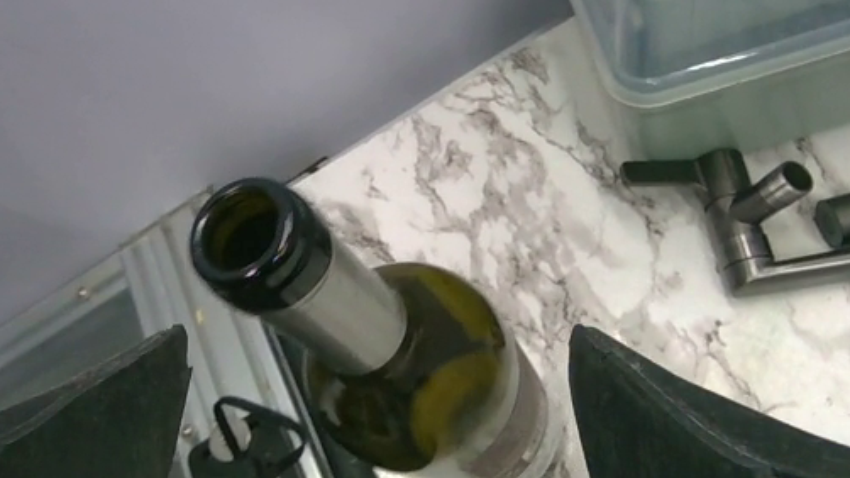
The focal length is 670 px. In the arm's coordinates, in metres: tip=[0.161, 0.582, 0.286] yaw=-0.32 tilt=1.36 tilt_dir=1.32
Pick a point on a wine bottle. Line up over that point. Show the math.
Wine bottle: pixel (420, 382)
Going straight down, the gripper lands at: (467, 432)
Offset right in the picture ≈ -0.008 m
Offset up in the picture ≈ 0.011 m
Picture right, in the arm's axes = (cos(yaw), sin(yaw)) = (cos(-0.32), sin(-0.32)) = (0.949, -0.315)
Picture up, in the arm's axes = (-sin(yaw), cos(yaw)) = (0.315, 0.949)
Move = offset right * picture right + offset up * picture up = -0.008 * (0.949, -0.315) + 0.011 * (0.315, 0.949) = (-0.004, 0.013) m
New position = tip + move = (0.161, 0.582) + (-0.004, 0.013) = (0.157, 0.595) m
Length of the move = sqrt((-0.004)^2 + 0.013^2) = 0.014 m
Lined up before moving (within 0.02 m)? 0.014 < 0.02, so yes
